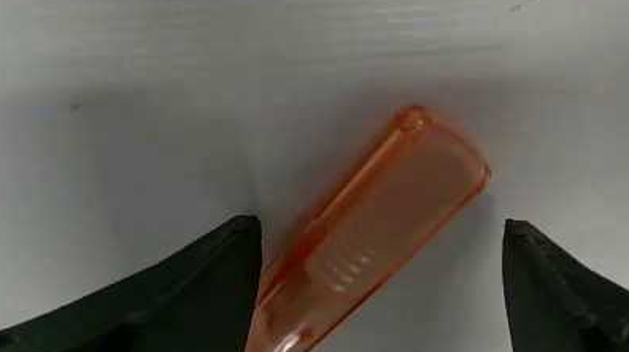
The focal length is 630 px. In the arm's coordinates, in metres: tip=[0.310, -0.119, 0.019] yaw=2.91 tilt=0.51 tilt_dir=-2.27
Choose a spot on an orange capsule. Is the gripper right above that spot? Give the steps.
Orange capsule: at (421, 172)
Going straight down, the gripper lands at: (378, 233)
Offset right in the image ≈ 0.009 m
Offset up in the image ≈ 0.018 m
Image right, in the arm's axes = (cos(yaw), sin(yaw)) = (cos(2.91), sin(2.91)) = (-0.973, 0.230)
Image up, in the arm's axes = (-sin(yaw), cos(yaw)) = (-0.230, -0.973)
Move = offset right × image right + offset up × image up = 0.009 × (-0.973, 0.230) + 0.018 × (-0.230, -0.973) = (-0.013, -0.015) m
Goal = tip + move = (0.310, -0.119) + (-0.013, -0.015) = (0.297, -0.134) m
Distance to move = √((-0.013)² + (-0.015)²) = 0.01985 m
Lined up (within 0.02 m)? 0.01985 < 0.02, so yes
